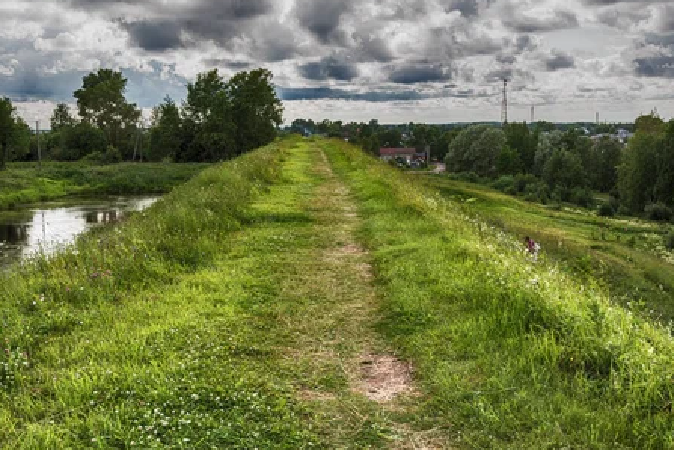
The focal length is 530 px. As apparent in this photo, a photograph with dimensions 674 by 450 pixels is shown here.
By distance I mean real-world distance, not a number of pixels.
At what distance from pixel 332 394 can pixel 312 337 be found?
4.14ft

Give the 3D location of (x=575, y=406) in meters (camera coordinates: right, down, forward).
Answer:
(1.71, 1.31, 3.92)

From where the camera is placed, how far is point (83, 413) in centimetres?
376

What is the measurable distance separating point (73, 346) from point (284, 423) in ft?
8.29

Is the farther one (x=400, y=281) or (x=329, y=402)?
(x=400, y=281)

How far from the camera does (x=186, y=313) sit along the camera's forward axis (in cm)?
595

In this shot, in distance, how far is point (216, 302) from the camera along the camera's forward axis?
255 inches

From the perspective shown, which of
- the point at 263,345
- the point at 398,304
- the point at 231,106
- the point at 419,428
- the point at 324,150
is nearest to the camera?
the point at 419,428

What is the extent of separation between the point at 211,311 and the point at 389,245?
4.38 meters

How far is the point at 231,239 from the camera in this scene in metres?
10.3

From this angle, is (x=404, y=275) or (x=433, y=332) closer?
(x=433, y=332)

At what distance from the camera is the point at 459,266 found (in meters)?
7.64

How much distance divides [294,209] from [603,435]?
35.0 feet

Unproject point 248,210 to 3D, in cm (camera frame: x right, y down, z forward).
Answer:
(-223, -35, 1308)

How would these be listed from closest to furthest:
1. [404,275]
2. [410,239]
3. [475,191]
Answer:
[404,275]
[410,239]
[475,191]

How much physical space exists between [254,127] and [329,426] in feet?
247

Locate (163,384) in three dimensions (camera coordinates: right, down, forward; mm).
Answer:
(-1428, 1310, 4241)

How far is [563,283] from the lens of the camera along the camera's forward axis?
696 centimetres

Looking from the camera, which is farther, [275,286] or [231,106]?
[231,106]

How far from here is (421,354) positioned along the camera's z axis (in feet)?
16.8

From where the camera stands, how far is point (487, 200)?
47634mm

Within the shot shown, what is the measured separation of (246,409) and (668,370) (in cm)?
320

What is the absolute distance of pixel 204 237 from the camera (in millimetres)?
9595
